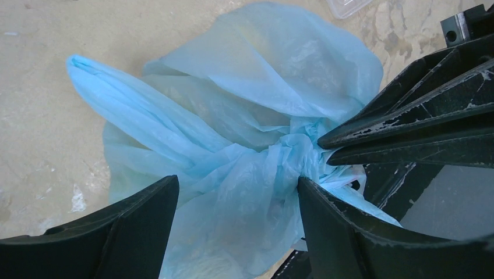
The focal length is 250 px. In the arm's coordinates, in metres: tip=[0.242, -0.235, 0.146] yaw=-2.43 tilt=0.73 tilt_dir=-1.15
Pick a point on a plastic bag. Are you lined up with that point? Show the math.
Plastic bag: pixel (220, 120)
Where the gripper would land if lowered straight down: (237, 182)
Gap right in the picture ~ -0.004 m
Gap up in the picture ~ 0.034 m
Picture right, in the arm's axes = (cos(yaw), sin(yaw)) = (cos(-2.43), sin(-2.43)) = (-0.757, -0.653)
Picture up, in the arm's axes = (-sin(yaw), cos(yaw)) = (0.653, -0.757)
Move = gap right * picture right + gap up * picture up = -0.004 * (-0.757, -0.653) + 0.034 * (0.653, -0.757) = (0.025, -0.023) m
Goal = tip + move = (0.242, -0.235) + (0.025, -0.023) = (0.267, -0.258) m
Distance to move = sqrt(0.025**2 + (-0.023)**2) = 0.034 m
Lined up (within 0.02 m)? 0.034 >= 0.02, so no
